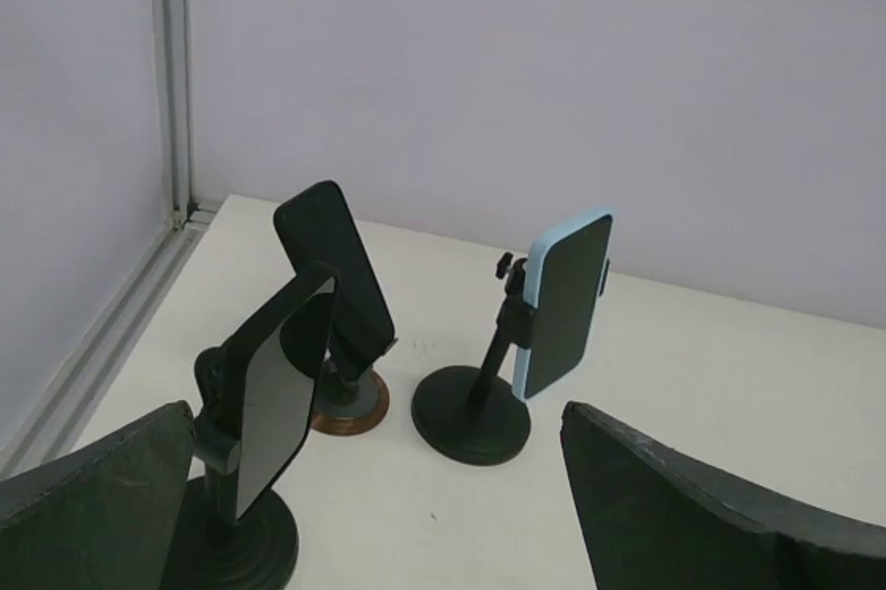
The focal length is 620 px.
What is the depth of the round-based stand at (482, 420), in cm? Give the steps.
Actual size ≈ 10.9 cm
Opposite edges: (415, 393), (526, 439)
Size in the image = √((526 - 415)² + (439 - 393)²) = 120 px
Depth = focal length · actual size / size in the image = 620 · 10.9 / 120 = 56.3 cm
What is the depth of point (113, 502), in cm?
10.6
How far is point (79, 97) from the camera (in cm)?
54.5
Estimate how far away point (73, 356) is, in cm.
60.0
